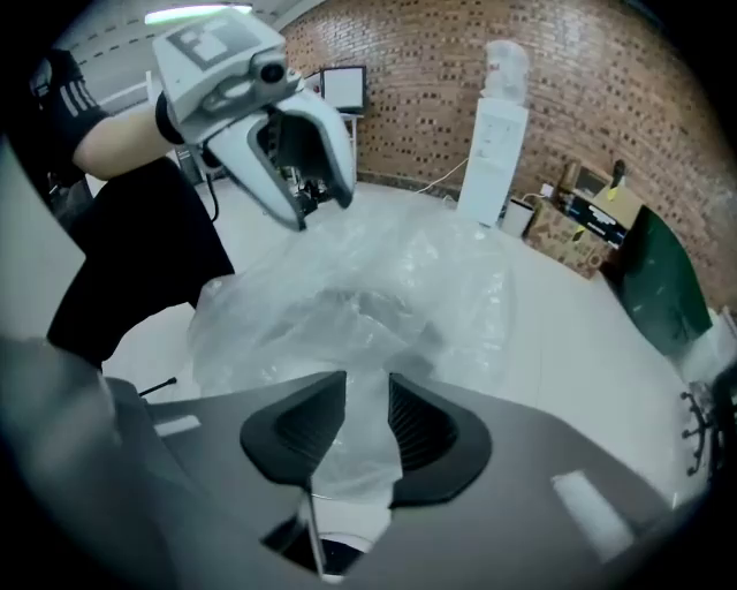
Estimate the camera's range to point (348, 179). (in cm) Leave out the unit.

12.6

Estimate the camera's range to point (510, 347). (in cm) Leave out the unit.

47.1

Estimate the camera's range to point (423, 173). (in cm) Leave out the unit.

145.8

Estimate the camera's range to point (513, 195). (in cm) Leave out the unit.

109.3

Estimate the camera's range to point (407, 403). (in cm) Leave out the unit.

8.6

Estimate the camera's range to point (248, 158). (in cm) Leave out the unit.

8.7

